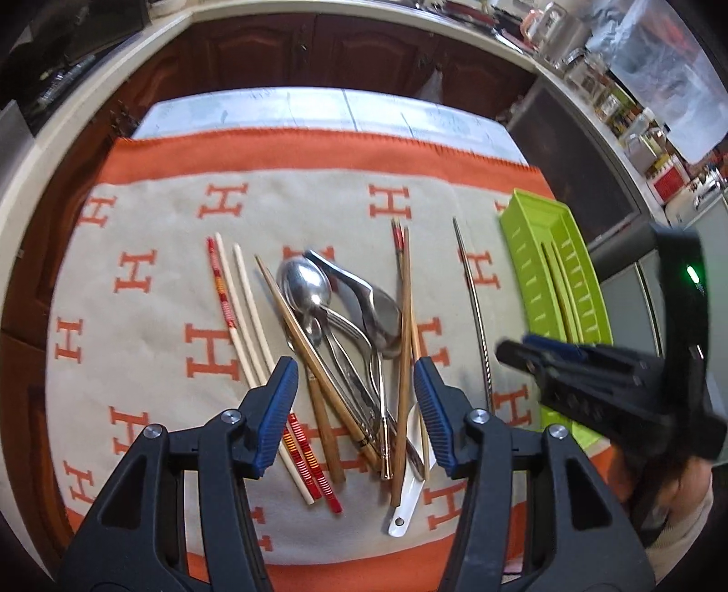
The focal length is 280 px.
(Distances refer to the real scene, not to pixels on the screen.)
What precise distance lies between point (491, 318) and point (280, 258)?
0.20m

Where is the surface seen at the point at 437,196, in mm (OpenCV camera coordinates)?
(89, -100, 293)

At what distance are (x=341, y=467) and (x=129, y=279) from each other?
240 millimetres

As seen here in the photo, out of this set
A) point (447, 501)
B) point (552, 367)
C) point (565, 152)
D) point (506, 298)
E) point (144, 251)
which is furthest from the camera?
point (565, 152)

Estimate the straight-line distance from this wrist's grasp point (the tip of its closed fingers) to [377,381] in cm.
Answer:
7.9

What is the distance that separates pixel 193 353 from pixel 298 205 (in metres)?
0.16

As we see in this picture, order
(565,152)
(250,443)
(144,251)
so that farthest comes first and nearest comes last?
(565,152), (144,251), (250,443)

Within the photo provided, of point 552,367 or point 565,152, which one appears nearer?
point 552,367

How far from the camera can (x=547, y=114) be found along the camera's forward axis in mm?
595

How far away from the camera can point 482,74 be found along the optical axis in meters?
0.64

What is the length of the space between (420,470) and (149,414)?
0.695ft

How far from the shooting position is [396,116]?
36.0 cm

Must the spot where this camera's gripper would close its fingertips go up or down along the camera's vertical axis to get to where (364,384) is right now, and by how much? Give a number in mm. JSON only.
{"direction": "down", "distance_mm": 38}

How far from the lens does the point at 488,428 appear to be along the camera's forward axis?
0.07 meters

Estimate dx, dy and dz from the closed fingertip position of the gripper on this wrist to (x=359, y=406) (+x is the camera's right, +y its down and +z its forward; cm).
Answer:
(0.2, 5.4, 6.2)

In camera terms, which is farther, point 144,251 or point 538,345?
point 144,251

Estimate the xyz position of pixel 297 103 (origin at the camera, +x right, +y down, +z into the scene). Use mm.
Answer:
(-85, -263, 334)

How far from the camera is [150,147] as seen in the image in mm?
249

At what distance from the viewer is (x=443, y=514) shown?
16.6 cm

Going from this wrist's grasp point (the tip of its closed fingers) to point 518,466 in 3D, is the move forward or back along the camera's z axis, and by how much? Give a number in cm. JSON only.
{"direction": "back", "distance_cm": 7.1}

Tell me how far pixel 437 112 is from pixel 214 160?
356mm

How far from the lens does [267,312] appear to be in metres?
0.21

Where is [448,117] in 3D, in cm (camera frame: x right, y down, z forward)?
(15.5, -28.4, 39.3)

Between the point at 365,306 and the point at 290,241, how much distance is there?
0.296 ft

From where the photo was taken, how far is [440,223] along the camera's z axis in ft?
0.91

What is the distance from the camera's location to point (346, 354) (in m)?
0.21
